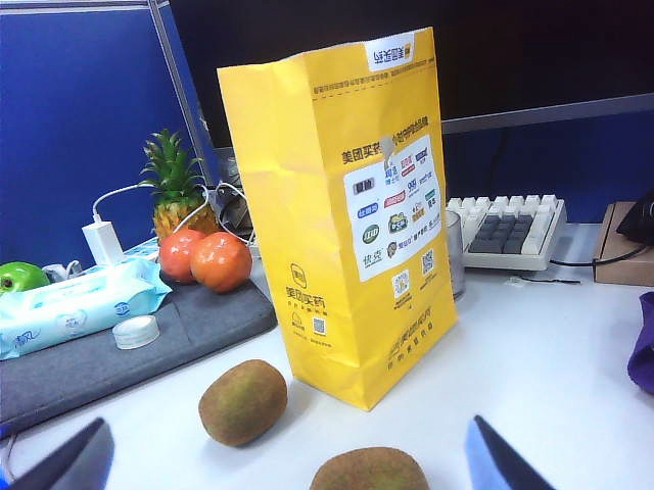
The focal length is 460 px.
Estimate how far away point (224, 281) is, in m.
0.581
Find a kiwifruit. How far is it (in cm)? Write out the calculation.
Position in the image: (370, 471)
Edge pixels: (319, 468), (420, 468)
Apparent span = 420 − 319 = 101 px
True span ≈ 6.0 cm
Depth = focal length × true span / apparent span = 460 × 6.0 / 101 = 27.3 cm
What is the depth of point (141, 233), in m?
0.890
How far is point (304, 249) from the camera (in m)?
0.356
